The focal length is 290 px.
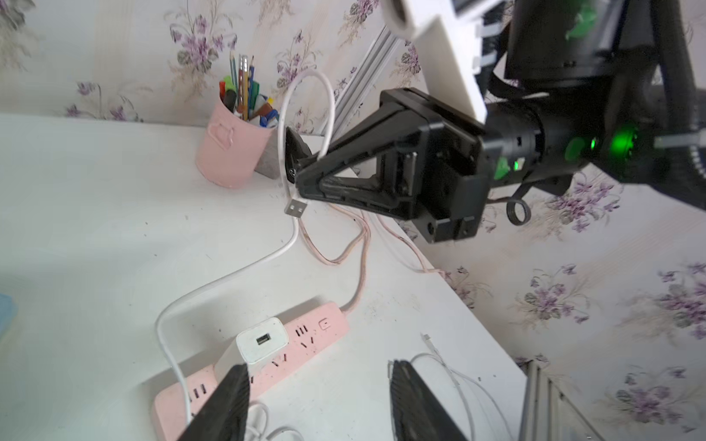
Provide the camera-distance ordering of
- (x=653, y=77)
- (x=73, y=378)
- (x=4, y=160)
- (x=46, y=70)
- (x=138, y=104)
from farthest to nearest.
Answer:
(x=138, y=104)
(x=46, y=70)
(x=4, y=160)
(x=73, y=378)
(x=653, y=77)

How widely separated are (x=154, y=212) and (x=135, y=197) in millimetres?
29

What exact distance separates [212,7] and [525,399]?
0.837m

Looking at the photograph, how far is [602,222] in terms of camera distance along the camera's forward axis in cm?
61.0

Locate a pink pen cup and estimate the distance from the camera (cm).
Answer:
(231,145), 39.8 cm

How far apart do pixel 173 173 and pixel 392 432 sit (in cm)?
43.6

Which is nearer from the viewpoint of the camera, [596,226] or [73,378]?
[73,378]

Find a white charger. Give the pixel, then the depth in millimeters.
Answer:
[262,340], 241 millimeters

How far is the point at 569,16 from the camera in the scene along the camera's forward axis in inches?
6.97

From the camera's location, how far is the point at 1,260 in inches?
8.79

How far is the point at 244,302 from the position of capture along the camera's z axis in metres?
0.346

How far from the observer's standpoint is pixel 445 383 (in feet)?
1.569

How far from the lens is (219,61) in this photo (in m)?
0.486

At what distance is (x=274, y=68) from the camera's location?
1.916 feet

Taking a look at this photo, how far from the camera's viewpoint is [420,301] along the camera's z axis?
0.579 m

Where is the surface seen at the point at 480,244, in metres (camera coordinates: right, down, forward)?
(0.296, 0.053, 0.728)

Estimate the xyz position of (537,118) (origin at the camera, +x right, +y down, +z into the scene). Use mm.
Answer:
(117, -62, 198)

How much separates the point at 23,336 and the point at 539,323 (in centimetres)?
83.4

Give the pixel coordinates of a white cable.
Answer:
(228, 278)

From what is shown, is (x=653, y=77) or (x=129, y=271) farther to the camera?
(x=129, y=271)
